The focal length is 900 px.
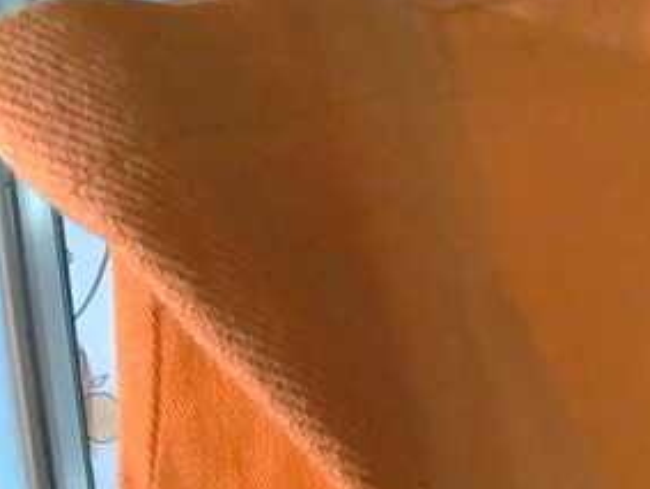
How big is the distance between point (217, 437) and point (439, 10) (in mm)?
120

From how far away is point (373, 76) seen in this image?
20.5cm

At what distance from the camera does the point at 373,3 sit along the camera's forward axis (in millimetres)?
215

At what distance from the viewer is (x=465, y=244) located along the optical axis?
0.214 m

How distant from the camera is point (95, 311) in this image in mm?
231

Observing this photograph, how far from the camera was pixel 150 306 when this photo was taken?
22.2 centimetres

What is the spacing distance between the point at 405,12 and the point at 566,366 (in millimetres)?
98

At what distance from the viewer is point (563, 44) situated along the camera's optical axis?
0.233m

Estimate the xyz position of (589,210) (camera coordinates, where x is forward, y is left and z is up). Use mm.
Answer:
(233, -70, 9)

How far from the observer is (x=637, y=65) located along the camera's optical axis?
236mm

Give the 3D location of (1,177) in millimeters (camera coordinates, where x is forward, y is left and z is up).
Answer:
(230, 79, 16)

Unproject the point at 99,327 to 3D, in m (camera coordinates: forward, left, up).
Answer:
(0.232, 0.057, -0.021)

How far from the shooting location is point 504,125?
0.751 feet

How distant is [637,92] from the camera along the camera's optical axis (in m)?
0.236
